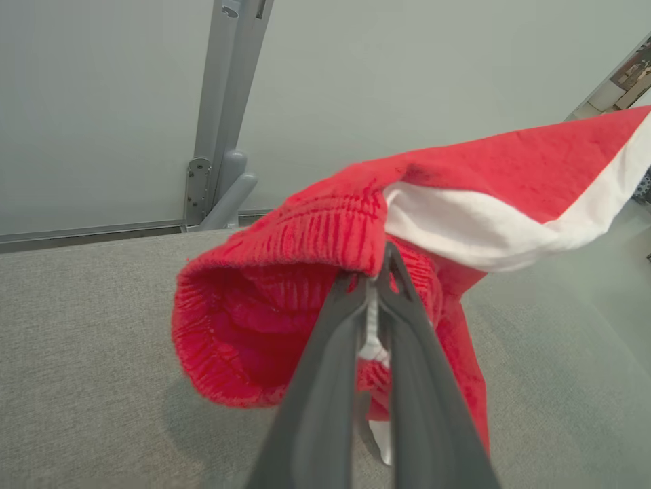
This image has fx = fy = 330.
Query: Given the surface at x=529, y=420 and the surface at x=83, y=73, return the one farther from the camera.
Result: the surface at x=83, y=73
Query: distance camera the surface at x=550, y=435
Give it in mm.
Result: approx. 316 millimetres
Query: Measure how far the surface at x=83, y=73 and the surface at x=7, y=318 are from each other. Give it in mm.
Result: approx. 297 millimetres
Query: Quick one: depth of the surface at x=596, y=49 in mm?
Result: approx. 636 millimetres
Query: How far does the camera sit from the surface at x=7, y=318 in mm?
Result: approx. 217 millimetres
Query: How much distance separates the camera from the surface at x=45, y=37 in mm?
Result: approx. 335 millimetres
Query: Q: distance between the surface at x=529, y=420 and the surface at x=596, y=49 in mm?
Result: approx. 787 millimetres
